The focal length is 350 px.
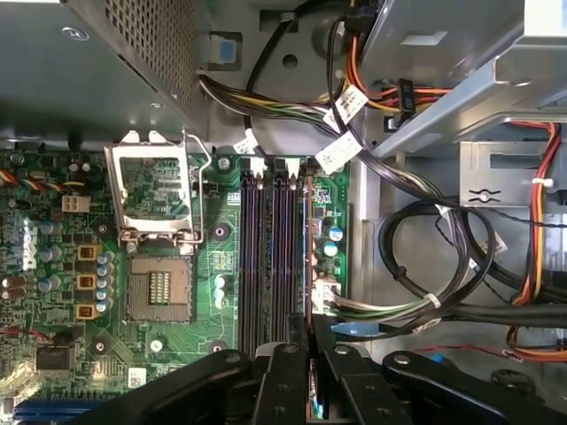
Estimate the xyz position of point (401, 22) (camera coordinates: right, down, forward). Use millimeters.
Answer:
(51, -84, 151)

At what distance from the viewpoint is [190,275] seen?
8.61 inches

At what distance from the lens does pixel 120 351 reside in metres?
0.22

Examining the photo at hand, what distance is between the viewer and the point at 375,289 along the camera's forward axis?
0.23 meters

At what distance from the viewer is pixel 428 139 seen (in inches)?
6.96

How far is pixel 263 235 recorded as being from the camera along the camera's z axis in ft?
0.71

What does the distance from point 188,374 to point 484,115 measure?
5.50 inches

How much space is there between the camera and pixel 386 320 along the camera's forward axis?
172mm

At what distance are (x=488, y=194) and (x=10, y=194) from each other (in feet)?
0.93

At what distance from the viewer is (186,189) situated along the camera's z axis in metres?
0.20

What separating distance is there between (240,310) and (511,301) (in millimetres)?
169

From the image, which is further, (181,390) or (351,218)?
(351,218)

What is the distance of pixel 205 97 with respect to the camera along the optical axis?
223mm

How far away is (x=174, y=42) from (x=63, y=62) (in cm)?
6.1

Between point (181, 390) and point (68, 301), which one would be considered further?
point (68, 301)

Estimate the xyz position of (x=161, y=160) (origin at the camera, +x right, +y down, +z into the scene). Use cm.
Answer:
(-7.7, -3.5, 21.9)

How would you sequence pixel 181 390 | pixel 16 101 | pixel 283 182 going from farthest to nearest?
pixel 283 182, pixel 16 101, pixel 181 390
